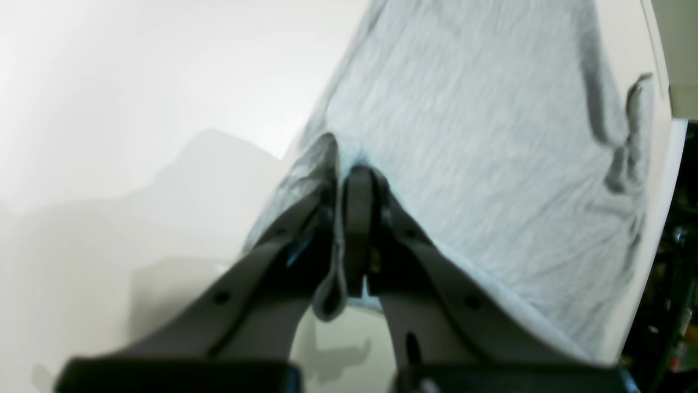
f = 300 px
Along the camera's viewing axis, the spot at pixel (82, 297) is 14.2 cm out.
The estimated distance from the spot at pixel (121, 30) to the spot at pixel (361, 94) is 12.8 cm.
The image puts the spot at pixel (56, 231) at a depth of 13.3 cm.
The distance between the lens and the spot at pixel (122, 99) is 13.8 cm.
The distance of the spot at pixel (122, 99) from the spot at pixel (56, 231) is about 6.8 cm.
